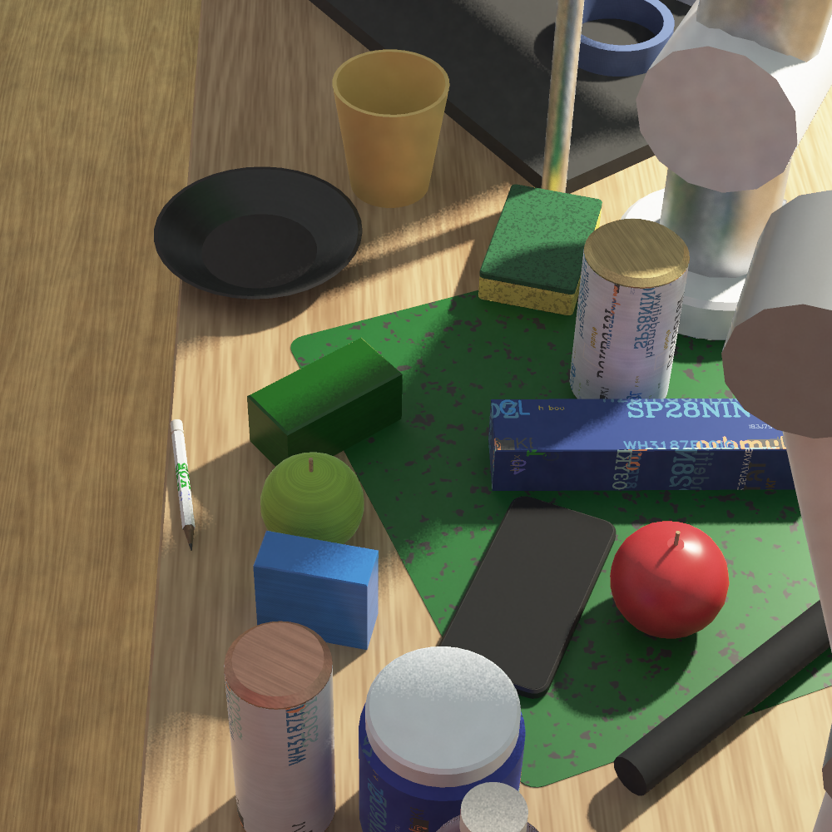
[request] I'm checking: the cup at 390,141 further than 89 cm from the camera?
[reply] yep
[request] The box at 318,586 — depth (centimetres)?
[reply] 101.6 cm
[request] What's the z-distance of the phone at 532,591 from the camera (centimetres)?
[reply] 107.1 cm
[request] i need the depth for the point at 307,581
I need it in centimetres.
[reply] 101.4 cm
